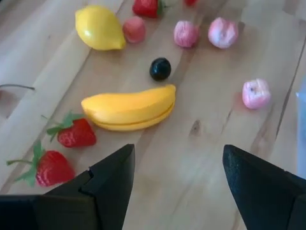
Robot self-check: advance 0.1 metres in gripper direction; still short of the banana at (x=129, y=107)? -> no
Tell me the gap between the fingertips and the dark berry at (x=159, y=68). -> 0.128 metres
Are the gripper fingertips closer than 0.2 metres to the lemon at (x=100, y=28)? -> yes
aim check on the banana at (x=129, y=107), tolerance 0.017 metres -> no
